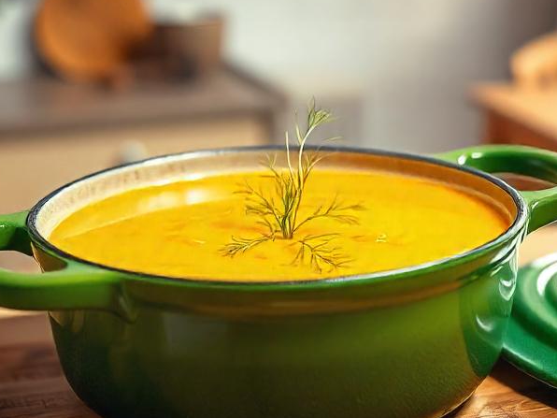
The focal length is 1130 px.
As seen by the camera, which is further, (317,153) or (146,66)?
(146,66)

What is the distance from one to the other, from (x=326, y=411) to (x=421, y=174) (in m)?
0.23

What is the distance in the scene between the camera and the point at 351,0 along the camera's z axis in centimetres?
327

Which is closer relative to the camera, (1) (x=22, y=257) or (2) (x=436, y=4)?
(1) (x=22, y=257)

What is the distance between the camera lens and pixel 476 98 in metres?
2.60

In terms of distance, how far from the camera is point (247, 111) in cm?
260

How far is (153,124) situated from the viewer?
2.57 metres

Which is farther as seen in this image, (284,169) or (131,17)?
(131,17)

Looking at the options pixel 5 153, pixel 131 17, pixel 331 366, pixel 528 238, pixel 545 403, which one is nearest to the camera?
pixel 331 366

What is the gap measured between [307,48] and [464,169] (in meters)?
2.55

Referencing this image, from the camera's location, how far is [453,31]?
3405 millimetres

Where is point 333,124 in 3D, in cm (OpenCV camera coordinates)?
(13, -21, 278)

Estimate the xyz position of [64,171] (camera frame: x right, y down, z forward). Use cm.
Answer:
(-49, -8, 255)

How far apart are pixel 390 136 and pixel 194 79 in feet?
2.81

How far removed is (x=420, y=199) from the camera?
0.75 m

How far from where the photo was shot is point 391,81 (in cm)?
338

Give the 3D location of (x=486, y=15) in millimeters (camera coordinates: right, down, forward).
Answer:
(631, -587, 3419)

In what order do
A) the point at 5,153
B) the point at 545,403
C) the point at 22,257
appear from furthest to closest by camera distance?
the point at 5,153 > the point at 22,257 > the point at 545,403

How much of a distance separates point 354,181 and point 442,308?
20cm

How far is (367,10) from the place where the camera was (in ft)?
10.8

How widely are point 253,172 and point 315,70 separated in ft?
8.20

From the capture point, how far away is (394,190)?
30.2 inches

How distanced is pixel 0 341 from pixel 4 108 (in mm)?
1827
